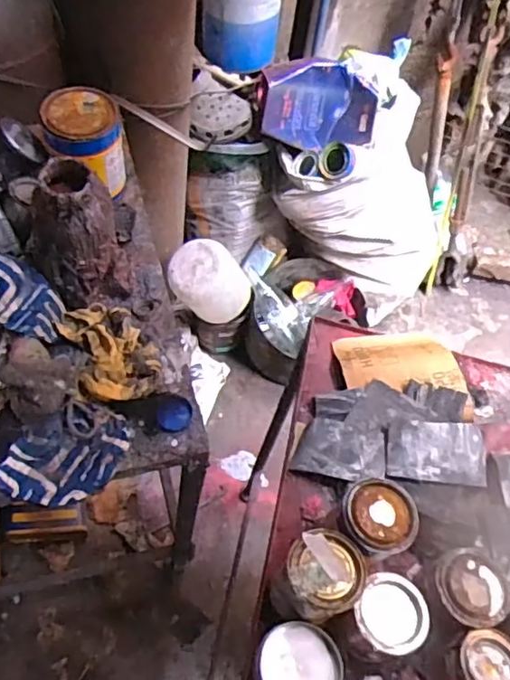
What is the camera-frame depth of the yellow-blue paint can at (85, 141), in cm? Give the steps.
Edge pixels: (109, 96), (110, 195)
True size across the line of sight ≈ 14.1 cm
Size in the image = √((110 − 109)² + (195 − 96)²) = 99 px
Focal length ≈ 610 px
Depth = focal length × true size ÷ size in the image = 610 × 14.1 ÷ 99 = 86.9 cm
